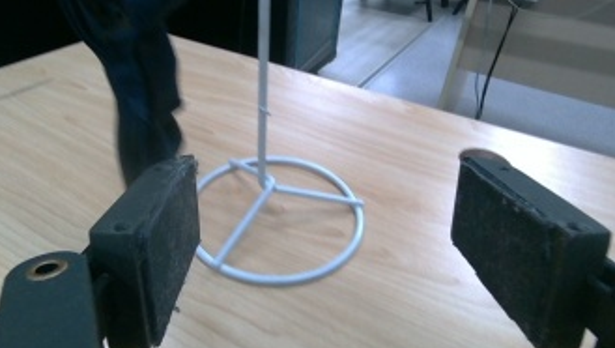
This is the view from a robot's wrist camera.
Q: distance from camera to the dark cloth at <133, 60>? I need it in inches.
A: 6.9 inches
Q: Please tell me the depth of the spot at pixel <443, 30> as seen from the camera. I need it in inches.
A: 114.5 inches
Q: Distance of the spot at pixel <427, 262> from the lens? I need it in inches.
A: 11.4 inches
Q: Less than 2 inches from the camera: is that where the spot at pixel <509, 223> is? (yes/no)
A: No
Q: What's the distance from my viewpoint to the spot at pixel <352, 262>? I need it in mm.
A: 283 millimeters
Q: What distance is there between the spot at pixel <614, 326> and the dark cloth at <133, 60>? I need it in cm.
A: 18.3 centimeters
